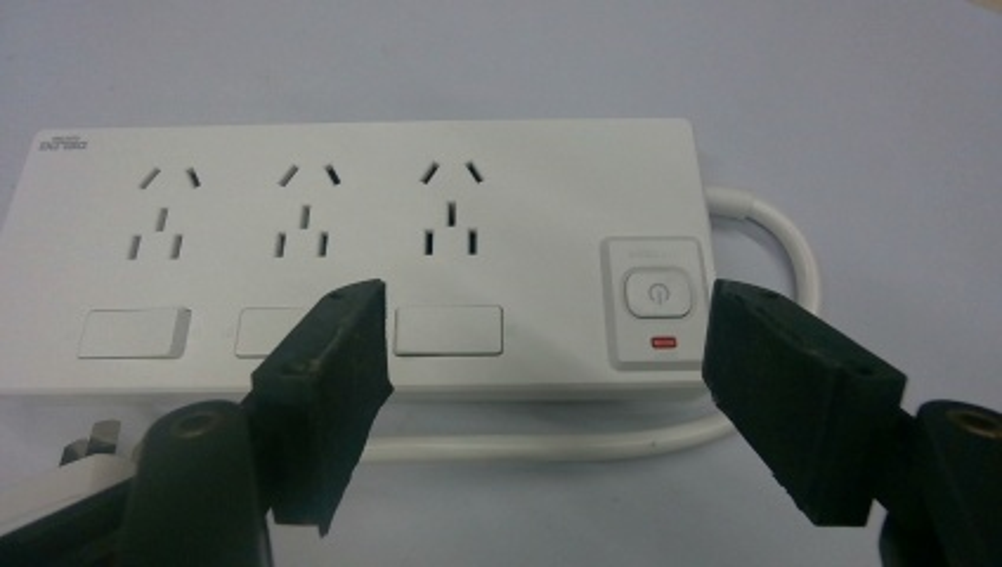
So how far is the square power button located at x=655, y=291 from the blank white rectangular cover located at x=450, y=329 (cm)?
5.7
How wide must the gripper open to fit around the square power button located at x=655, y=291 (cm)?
1.8
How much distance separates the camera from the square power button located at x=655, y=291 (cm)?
14.1
